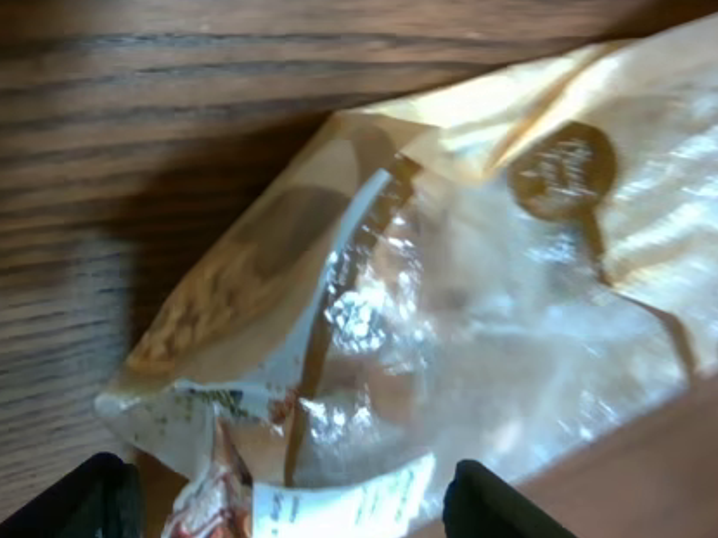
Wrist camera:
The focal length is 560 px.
what's the real distance the spot at pixel (213,480) to the spot at pixel (661,204)
Give it in cm. Number only.
11.2
Give an estimate of the distance between the spot at pixel (454,4) and the spot at pixel (414,111). Give it in cm. Number only.
2.1
What's the depth of the spot at pixel (454,4) in this frame? Give it in cm. Number only.
11.5
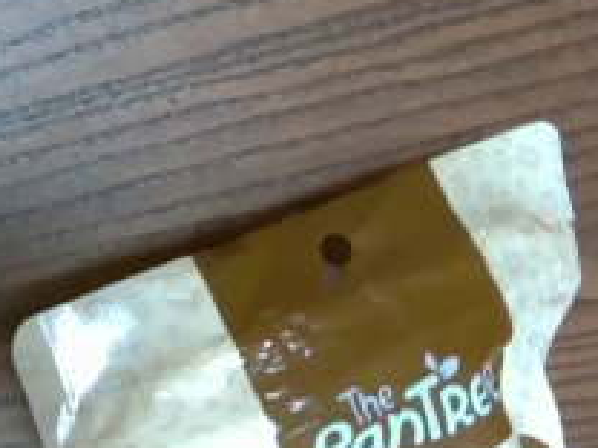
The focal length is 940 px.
what's the real distance the spot at pixel (314,271) to the spot at pixel (64,280)
Give it in cm. Number only.
5.5
Give an estimate of the distance between the spot at pixel (153,168) and the spot at pixel (547,314). Give it in cm. Number only.
10.6
What's the depth of the spot at pixel (498,76) in this frame? Give it in cm. Number only.
24.9
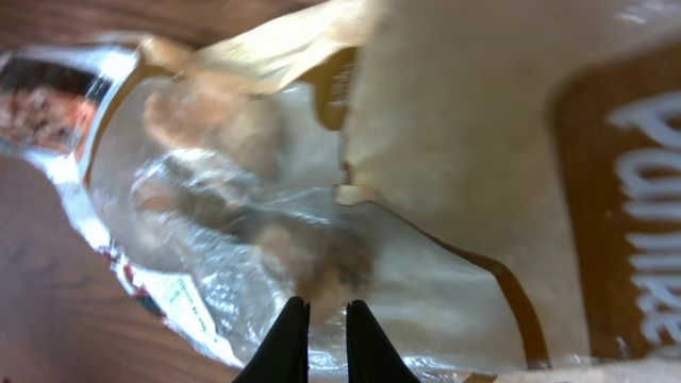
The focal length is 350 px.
what's the real distance the spot at pixel (251,97) to the spot at pixel (476,234)
Give it in cm. Number only.
8.6
Give an estimate of the distance between the spot at pixel (457,88) and the spot at pixel (97,318). Give it in cm. Number only.
26.0
What's the depth of the spot at pixel (594,243) in this frame? Give it in cm. Number only.
9.5
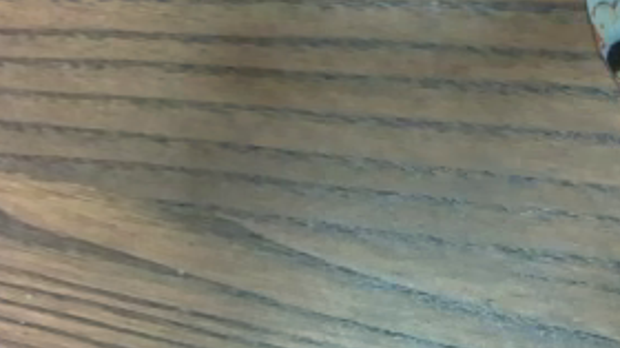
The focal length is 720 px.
what's the real distance the spot at pixel (32,25) to the spot at pixel (587,209)
Give it in cm. Number only.
11.1
Give an estimate of the distance between the spot at pixel (304,63) and the spot at pixel (191,103). Give it in cm. Number only.
2.4
What's the depth of the spot at pixel (220,65) in this frame? Give it in cm. Number only.
13.6
